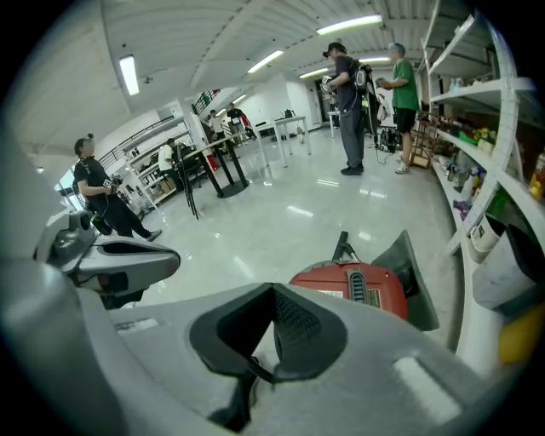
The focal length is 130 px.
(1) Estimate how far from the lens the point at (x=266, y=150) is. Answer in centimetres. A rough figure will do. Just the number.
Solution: 378
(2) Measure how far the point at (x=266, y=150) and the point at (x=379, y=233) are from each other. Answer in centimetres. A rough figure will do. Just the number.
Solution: 394
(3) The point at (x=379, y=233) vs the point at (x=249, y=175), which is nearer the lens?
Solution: point at (x=379, y=233)
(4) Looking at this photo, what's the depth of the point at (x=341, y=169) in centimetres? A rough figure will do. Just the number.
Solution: 157
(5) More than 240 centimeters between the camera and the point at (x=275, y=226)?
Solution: no
